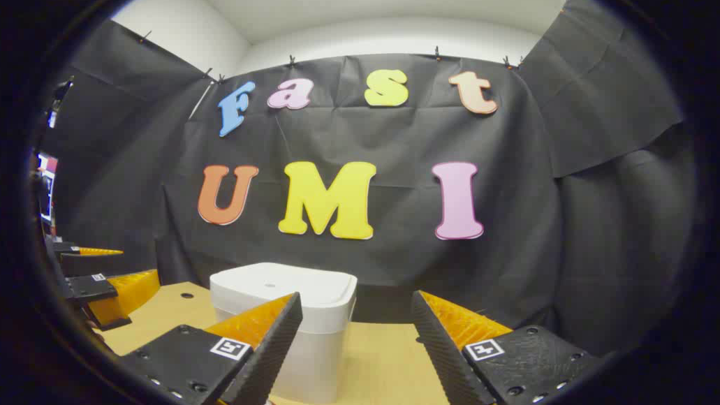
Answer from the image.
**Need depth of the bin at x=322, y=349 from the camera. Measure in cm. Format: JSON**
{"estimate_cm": 21}

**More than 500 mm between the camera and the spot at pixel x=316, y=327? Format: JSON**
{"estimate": false}

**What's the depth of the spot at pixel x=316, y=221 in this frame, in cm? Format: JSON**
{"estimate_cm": 75}

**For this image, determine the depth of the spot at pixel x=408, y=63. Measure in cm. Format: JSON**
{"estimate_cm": 85}

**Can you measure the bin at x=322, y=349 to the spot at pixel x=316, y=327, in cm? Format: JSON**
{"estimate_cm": 4}

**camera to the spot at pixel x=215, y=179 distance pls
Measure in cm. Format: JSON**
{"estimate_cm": 83}

